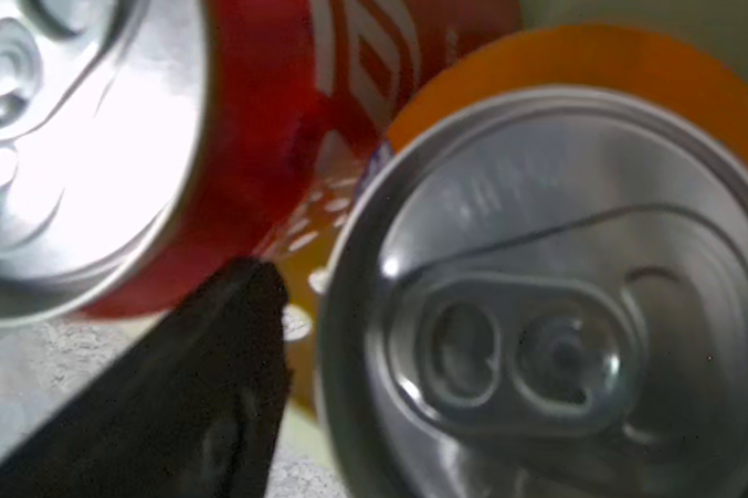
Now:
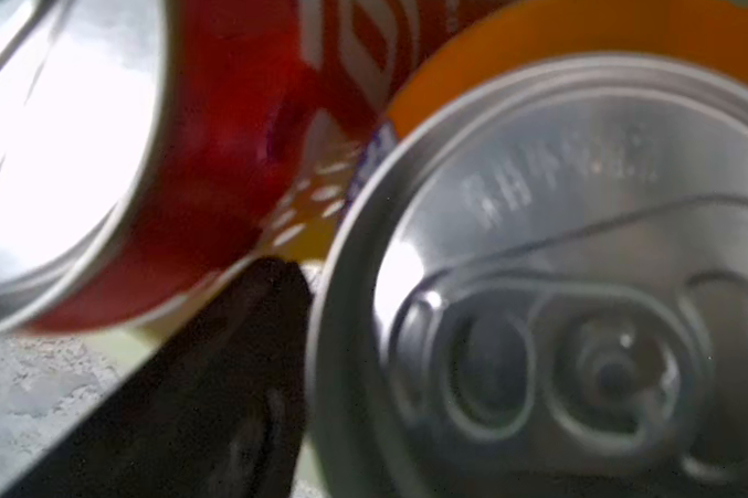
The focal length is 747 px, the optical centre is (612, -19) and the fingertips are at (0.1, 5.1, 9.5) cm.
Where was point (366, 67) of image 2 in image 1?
[370, 93]
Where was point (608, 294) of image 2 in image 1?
[563, 286]
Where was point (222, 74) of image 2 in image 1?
[250, 100]
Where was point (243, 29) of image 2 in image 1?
[268, 61]
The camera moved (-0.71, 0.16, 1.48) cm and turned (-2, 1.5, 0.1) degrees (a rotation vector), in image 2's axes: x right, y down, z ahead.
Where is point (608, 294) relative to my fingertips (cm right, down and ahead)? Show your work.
Match in image 1: (563, 286)
Lens distortion: small
With the camera's turn undone = (563, 286) rotated by (2, -1.5, -0.1) degrees = (545, 257)
Disparity in x = 545 − 608 = -63 px
Pixels from centre = 545 − 612 = -67 px
Depth = (focal length × move right − pixels from centre × move ahead) ÷ disparity = (747 × (-0.71) − (-67) × 1.48) ÷ (-63) = (-530.37 − (-99.16)) ÷ (-63) = -431.21 ÷ (-63) = 6.8 cm
Right of the camera ≈ 0.0 cm
Down from the camera ≈ 2.7 cm
Offset = (right, down, depth) − fingertips = (0.0, 2.7, 6.8) − (0.1, 5.1, 9.5) = (-0.1, -2.4, -2.7) cm
Between the fingers? no
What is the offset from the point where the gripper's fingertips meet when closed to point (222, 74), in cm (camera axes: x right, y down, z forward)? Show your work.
Match in image 1: (250, 100)
Lens distortion: small
With the camera's turn undone = (250, 100) rotated by (2, -1.5, -0.1) degrees = (228, 75)
Disparity in x = 228 − 222 = 6 px, too small to triangulate
Depth ≈ 8.0 cm
Right of the camera = (x − centre x) × depth ÷ focal length = (222 − 612) × 8.0 ÷ 747 = -4.2 cm
Down from the camera = (y − centre y) × depth ÷ focal length = (74 − (-19)) × 8.0 ÷ 747 = 1.0 cm
Offset = (right, down, depth) − fingertips = (-4.2, 1.0, 8.0) − (0.1, 5.1, 9.5) = (-4.3, -4.1, -1.5) cm
Between the fingers? no
